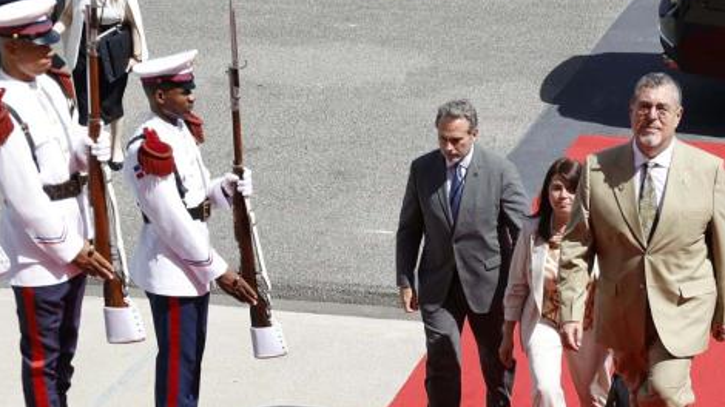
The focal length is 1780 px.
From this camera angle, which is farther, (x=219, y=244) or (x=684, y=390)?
(x=219, y=244)

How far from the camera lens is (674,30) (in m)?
12.5

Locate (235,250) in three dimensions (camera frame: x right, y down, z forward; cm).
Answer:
(-78, 29, 1097)

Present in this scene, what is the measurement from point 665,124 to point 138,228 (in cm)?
506

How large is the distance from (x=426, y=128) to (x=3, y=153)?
21.5ft

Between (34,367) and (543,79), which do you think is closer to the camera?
(34,367)

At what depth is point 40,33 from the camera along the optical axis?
6687mm

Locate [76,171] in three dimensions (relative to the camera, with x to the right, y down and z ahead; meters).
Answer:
(-1.09, -0.12, 6.84)

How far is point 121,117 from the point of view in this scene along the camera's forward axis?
12.0m

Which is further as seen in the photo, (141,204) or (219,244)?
(219,244)

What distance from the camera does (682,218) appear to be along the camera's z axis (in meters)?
6.93

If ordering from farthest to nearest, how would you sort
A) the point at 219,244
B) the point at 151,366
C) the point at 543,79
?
the point at 543,79 > the point at 219,244 > the point at 151,366

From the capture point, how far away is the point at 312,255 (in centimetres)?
1075

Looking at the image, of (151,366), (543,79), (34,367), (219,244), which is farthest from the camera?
(543,79)

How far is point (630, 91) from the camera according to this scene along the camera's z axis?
1364 cm

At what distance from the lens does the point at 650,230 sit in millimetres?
6997

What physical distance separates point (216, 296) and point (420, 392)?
71.2 inches

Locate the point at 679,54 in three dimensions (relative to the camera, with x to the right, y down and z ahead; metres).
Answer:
(2.24, -1.05, 12.50)

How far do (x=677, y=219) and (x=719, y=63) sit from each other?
224 inches

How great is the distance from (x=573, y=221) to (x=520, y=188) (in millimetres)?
1028

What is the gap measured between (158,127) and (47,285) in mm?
744

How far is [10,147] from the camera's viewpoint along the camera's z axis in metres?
6.59

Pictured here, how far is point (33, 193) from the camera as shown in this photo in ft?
21.8
